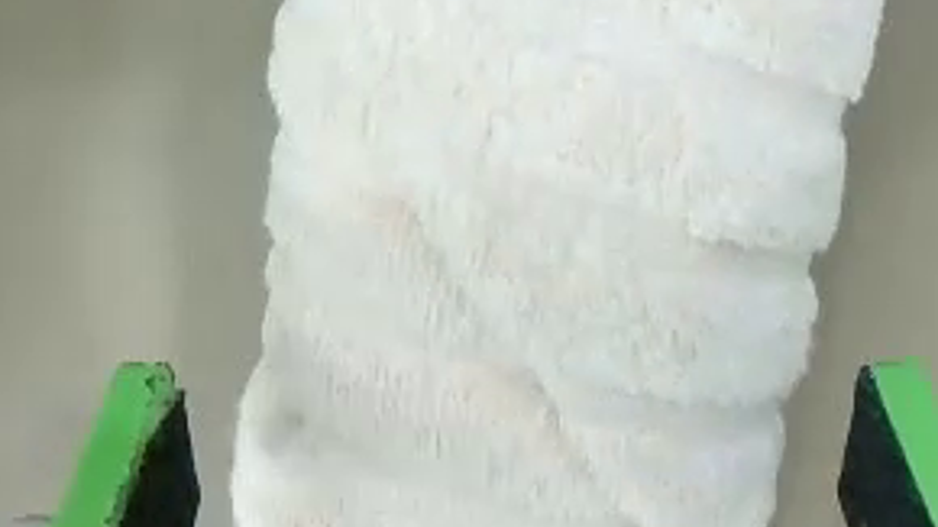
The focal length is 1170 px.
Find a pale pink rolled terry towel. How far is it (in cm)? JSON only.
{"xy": [577, 234], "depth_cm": 13.1}
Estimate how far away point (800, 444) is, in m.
0.197
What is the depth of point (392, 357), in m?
0.136
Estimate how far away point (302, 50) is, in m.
0.139
